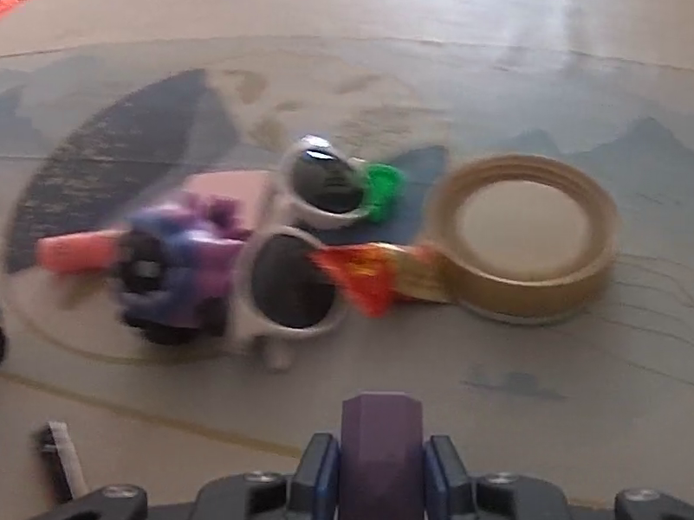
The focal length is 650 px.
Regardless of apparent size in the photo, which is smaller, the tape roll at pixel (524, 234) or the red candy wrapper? red candy wrapper
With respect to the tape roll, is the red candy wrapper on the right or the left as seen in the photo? left
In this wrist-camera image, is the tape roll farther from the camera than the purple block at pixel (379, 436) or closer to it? farther
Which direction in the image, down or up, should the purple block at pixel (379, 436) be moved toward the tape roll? up
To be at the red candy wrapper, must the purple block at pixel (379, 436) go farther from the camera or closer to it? farther
